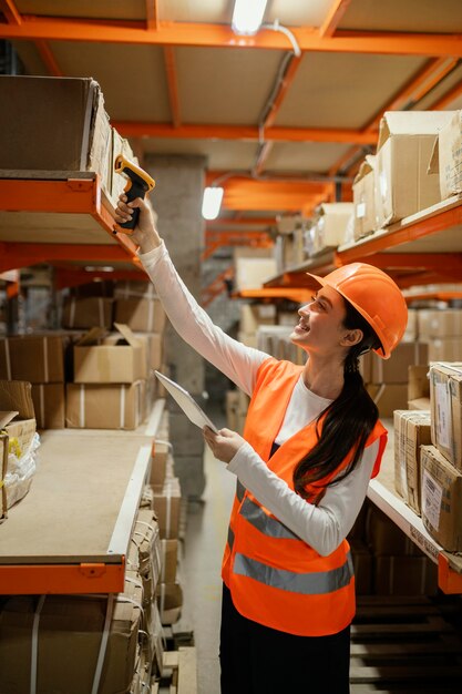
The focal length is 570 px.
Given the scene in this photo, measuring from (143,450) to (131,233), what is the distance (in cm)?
135

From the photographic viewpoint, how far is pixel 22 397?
2379 mm

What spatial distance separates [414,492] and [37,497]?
151 centimetres

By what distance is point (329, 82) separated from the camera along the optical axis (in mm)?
4617

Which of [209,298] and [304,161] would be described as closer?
[304,161]

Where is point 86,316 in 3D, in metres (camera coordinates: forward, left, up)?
(4.50, 1.14, 0.24)

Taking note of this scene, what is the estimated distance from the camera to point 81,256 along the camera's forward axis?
3.40 meters

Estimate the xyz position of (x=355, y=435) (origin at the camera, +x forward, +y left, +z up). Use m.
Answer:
(1.82, -0.40, -0.28)

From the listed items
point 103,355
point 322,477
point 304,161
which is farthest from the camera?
point 304,161

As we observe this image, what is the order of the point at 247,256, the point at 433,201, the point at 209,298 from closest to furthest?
the point at 433,201 → the point at 247,256 → the point at 209,298

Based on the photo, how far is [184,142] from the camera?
6391 mm

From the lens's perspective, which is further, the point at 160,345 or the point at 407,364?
the point at 160,345

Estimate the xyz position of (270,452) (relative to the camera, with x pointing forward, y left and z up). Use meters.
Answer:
(1.93, -0.14, -0.36)

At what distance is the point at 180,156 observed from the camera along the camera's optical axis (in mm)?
6777

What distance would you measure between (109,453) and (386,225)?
1.83 meters

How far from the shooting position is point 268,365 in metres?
2.27

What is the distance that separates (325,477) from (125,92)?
13.9ft

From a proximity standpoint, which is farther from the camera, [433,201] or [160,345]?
[160,345]

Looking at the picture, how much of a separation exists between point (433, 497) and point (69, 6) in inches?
136

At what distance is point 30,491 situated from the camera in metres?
2.32

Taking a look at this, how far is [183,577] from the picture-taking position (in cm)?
466

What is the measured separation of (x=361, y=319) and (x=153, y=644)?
187 centimetres

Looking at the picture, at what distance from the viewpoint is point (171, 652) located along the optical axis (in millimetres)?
3088
